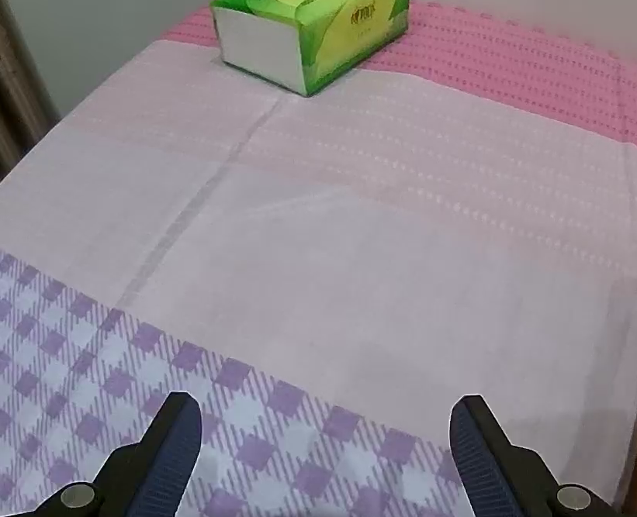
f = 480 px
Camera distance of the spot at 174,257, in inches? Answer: 9.8
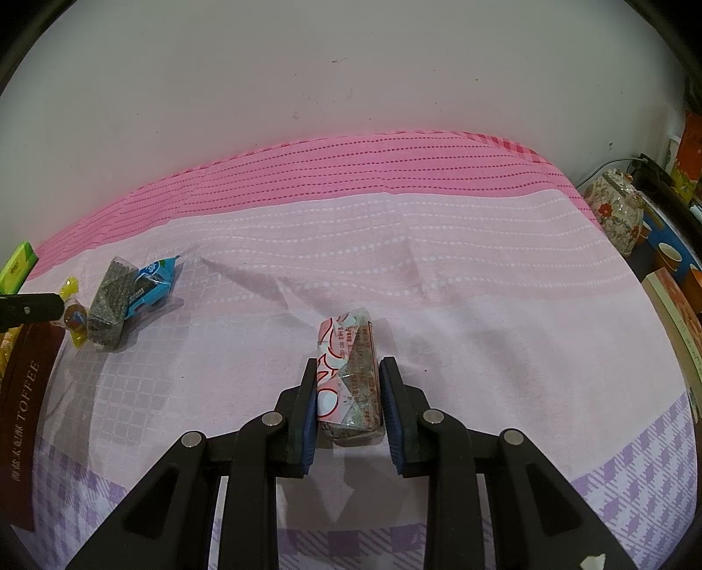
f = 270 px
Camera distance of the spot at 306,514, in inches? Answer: 3.4
